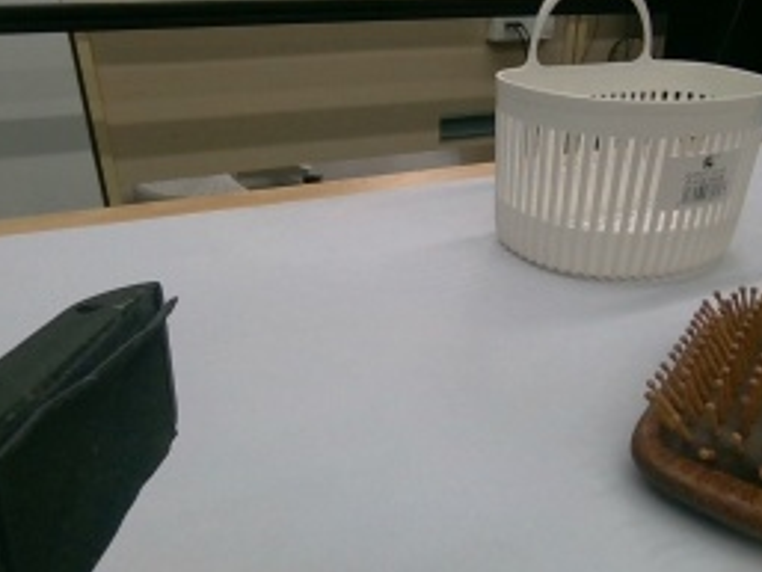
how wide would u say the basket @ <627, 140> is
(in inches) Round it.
6 in
